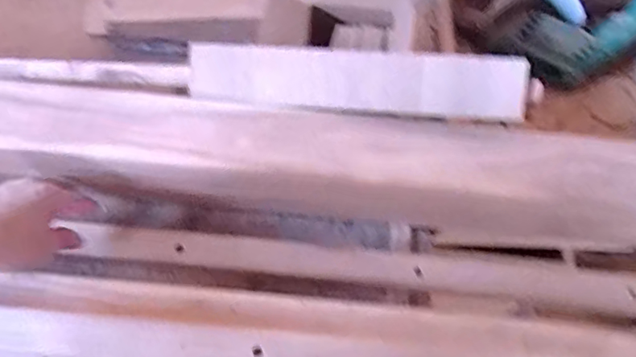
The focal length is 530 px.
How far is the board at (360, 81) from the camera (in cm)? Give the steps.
Endpoints: (191, 69), (528, 90)
Real span: about 35.5 cm
Span in the image = sqrt((528 - 191)^2 + (90 - 69)^2) = 338 px
Distance from the camera = focal length * real span / span in the image = 530 * 35.5 / 338 = 55.7 cm
